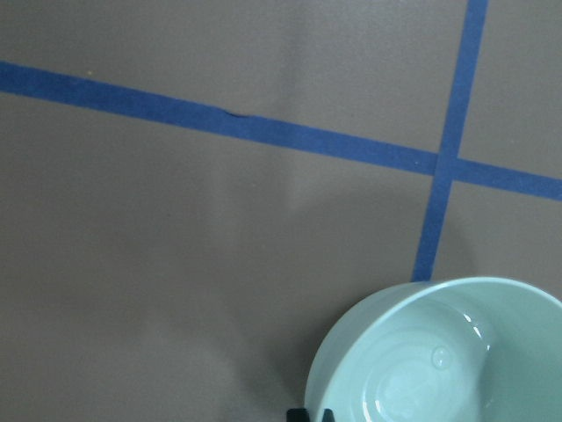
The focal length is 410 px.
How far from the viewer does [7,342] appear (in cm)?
15.0

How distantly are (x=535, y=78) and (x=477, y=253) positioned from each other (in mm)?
82

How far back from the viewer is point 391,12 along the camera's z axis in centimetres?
16.1

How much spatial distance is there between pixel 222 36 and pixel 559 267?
18.9 centimetres

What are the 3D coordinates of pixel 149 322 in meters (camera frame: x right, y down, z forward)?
(-0.052, 0.043, 0.160)

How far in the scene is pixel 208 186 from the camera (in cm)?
15.7

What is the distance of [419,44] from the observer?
16.6cm

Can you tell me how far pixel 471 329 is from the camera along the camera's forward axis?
0.185 meters

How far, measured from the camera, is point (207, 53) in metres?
0.149

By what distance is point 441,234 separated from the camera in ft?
0.595

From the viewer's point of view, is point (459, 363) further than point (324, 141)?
Yes

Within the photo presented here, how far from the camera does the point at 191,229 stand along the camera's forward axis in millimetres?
158

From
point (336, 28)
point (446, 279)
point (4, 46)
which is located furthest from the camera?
point (446, 279)

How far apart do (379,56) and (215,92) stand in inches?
2.64

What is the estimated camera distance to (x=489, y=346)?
186 mm

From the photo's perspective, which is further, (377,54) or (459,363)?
(459,363)

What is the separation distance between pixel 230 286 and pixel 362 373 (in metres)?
0.069

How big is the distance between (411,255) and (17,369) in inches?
6.46

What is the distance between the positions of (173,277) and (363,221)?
81 mm

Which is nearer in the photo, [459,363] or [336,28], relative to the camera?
[336,28]

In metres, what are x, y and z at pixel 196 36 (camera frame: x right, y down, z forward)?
(-0.031, -0.064, 0.147)

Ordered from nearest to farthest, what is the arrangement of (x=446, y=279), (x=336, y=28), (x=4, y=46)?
1. (x=4, y=46)
2. (x=336, y=28)
3. (x=446, y=279)

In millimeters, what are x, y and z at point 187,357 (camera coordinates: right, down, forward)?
(-38, 59, 166)
